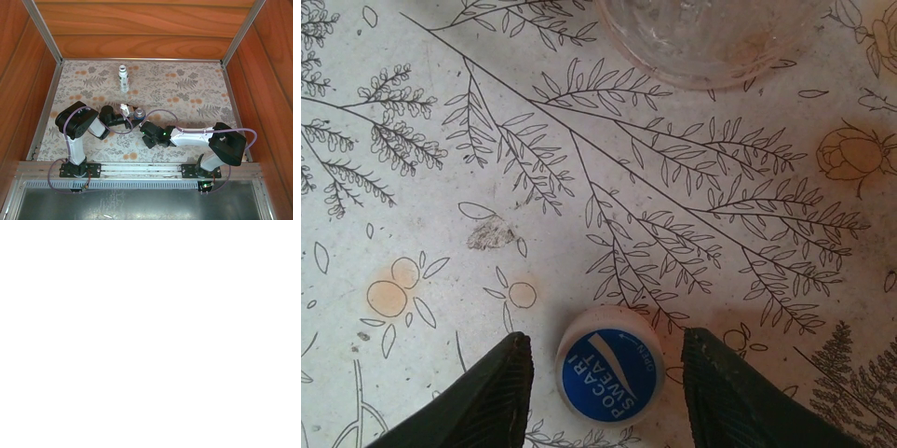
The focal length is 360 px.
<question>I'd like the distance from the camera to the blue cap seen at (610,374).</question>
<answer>9.4 centimeters.</answer>
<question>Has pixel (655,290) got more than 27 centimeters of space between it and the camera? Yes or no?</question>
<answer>No.</answer>
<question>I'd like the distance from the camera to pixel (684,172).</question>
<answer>10.8 centimeters.</answer>
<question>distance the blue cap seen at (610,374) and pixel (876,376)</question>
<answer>8.1 centimeters.</answer>
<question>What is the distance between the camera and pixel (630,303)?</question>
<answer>10.9 centimeters.</answer>
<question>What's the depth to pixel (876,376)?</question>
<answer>10.6 centimeters.</answer>
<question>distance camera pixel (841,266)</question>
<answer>10.7 centimeters.</answer>
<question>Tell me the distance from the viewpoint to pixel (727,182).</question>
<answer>10.8 centimeters.</answer>
